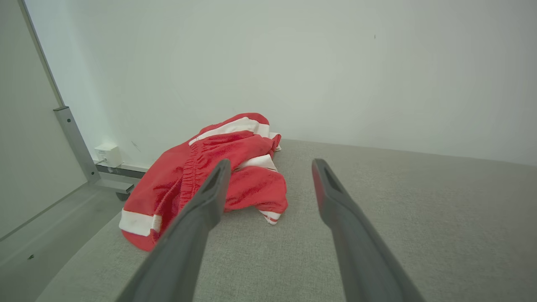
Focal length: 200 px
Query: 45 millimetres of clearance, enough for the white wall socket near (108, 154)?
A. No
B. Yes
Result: A. No
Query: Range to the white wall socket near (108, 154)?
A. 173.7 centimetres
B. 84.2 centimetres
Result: B. 84.2 centimetres
